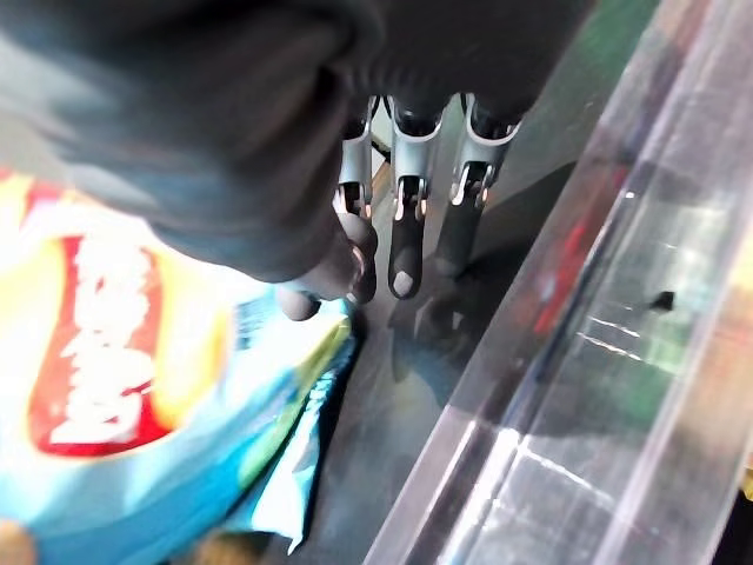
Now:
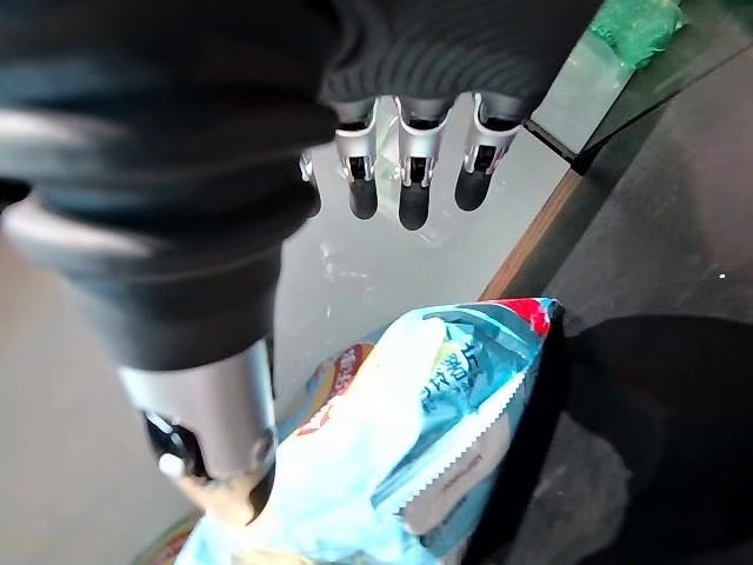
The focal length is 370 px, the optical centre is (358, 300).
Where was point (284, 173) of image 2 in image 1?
on the gripper
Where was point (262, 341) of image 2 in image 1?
on the gripper
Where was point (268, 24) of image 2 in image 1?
on the gripper
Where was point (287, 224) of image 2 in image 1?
on the gripper
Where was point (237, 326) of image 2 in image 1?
on the gripper
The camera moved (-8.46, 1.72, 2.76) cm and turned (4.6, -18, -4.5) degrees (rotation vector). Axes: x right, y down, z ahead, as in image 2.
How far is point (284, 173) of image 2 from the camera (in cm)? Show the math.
Match in image 1: it moves with the camera, so can't triangulate
Depth by eye: about 5.9 cm
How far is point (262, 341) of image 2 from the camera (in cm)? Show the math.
Match in image 1: it moves with the camera, so can't triangulate
Depth by eye: about 6.9 cm
